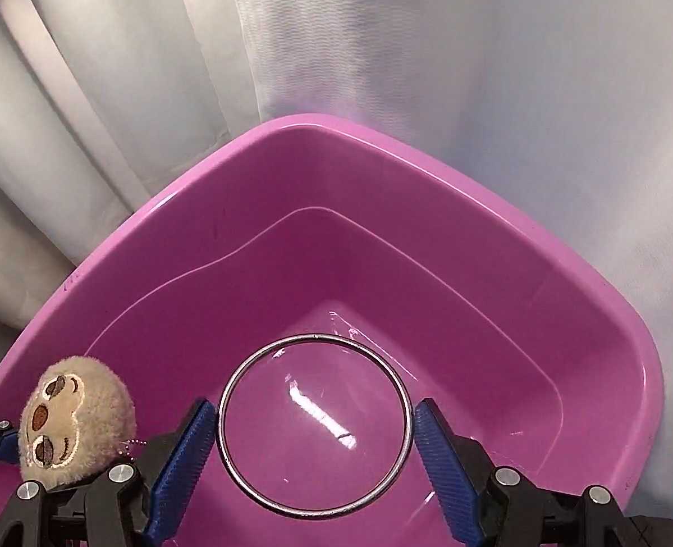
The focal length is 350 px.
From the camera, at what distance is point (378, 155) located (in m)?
0.170

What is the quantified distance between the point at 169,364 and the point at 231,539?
0.163 m

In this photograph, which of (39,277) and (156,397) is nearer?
(156,397)

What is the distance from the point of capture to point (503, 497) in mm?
59

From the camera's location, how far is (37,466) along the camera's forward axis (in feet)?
0.276

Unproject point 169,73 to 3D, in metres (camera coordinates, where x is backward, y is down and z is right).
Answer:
(-0.298, -0.225, -0.172)

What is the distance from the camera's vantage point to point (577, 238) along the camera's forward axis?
164 mm

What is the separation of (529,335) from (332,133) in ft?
0.494

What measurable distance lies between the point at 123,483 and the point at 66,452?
69mm

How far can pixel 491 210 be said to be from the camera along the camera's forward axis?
141 mm

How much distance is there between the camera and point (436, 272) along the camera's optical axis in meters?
0.195

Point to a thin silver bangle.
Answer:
(312, 341)

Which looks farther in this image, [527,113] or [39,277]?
[39,277]

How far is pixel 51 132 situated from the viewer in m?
0.251

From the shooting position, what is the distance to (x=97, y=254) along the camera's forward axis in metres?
0.154

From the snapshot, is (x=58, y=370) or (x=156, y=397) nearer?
(x=58, y=370)

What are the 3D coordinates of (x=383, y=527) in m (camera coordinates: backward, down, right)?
(-0.220, 0.199, 0.041)

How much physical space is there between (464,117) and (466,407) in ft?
0.714
